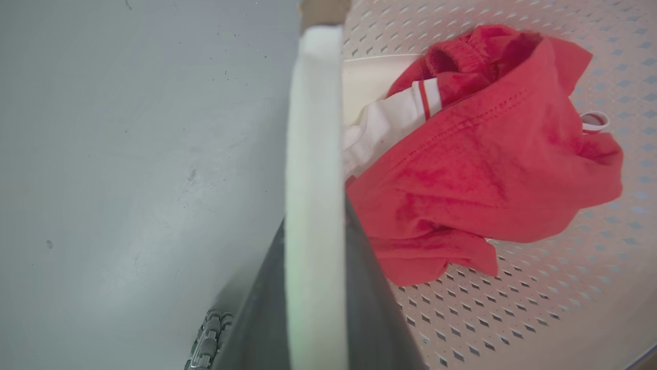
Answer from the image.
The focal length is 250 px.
- In this picture, how far from the camera is the point at x=111, y=27?
- 35.6 centimetres
- Distance of the point at x=106, y=23 from camera < 70 centimetres?
- yes
- Between the point at x=111, y=27 and the point at x=106, y=23, what's the distance?
- 0.9 centimetres
